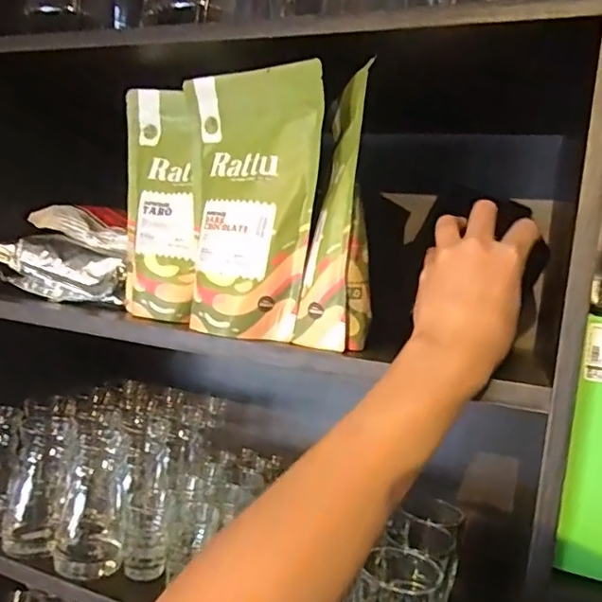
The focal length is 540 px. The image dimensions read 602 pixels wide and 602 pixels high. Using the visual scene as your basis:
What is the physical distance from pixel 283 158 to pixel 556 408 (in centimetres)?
28.9

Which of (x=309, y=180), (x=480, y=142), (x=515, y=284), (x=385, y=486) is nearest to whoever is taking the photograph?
(x=385, y=486)

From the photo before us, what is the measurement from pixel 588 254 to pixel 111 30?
0.568 m

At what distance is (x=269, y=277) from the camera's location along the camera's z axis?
467 mm

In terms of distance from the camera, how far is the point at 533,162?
650 millimetres

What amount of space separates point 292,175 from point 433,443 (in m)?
0.248

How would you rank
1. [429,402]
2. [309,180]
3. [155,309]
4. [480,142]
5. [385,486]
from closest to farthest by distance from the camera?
[385,486], [429,402], [309,180], [155,309], [480,142]

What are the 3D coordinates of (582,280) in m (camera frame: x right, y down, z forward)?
(0.192, -0.014, 0.369)

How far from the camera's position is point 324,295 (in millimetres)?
454

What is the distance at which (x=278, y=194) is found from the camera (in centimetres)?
46.4

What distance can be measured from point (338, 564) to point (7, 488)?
1.647ft

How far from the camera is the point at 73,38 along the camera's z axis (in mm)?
601

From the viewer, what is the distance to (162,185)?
567 mm

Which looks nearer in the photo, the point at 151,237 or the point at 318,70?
the point at 318,70

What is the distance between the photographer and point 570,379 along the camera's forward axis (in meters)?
0.371

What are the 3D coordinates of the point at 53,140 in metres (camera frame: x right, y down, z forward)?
(-0.281, -0.182, 0.615)

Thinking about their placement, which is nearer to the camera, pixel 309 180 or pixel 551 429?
pixel 551 429

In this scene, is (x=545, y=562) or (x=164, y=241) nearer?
(x=545, y=562)

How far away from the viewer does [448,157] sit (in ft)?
2.137

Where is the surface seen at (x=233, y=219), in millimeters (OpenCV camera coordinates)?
(-60, -72, 477)

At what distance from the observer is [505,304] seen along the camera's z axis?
38.6cm

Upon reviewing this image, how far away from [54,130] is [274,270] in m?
0.335

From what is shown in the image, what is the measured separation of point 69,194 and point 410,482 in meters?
0.545
